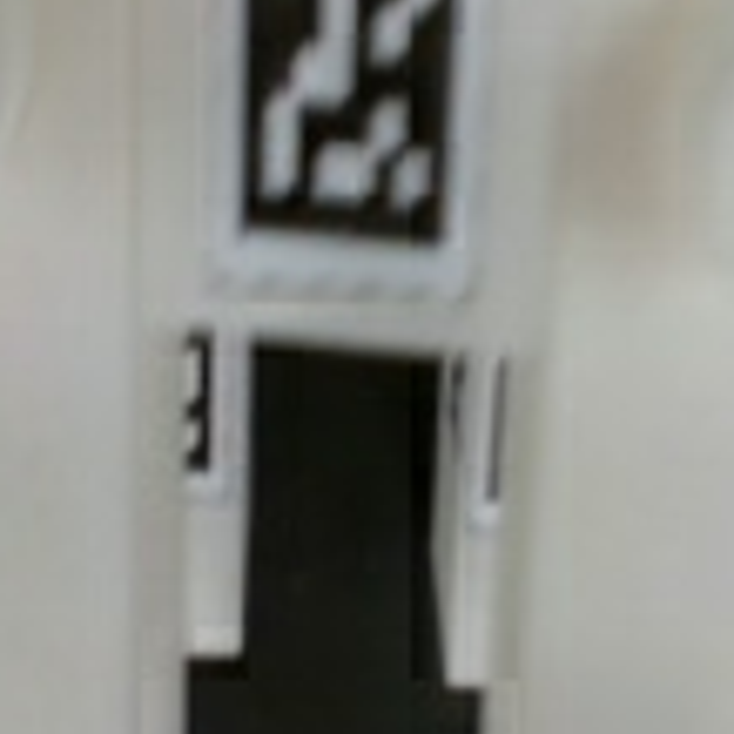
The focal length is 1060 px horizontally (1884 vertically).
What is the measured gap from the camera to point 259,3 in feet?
0.328

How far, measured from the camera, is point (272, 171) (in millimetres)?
103

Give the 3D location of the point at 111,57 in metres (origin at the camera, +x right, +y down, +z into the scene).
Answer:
(-0.024, -0.017, 0.101)

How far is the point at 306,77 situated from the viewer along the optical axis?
0.101m

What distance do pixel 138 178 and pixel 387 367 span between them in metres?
0.111

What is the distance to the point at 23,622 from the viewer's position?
0.112 m

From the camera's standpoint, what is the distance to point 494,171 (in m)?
0.102

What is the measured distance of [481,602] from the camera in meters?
0.190

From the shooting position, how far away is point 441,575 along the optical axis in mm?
204

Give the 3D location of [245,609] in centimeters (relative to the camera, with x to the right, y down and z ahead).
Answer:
(-2.5, 2.8, 22.2)

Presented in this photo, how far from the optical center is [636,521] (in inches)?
4.25

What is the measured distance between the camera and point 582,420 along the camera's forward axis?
10.6cm

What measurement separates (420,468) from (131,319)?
0.115 metres

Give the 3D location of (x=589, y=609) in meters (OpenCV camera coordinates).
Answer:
(0.023, 0.014, 0.110)

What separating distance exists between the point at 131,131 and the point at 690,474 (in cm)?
5.8

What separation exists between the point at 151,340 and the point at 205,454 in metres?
0.082

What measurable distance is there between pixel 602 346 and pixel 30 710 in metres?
0.064

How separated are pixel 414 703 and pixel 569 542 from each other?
12.1cm
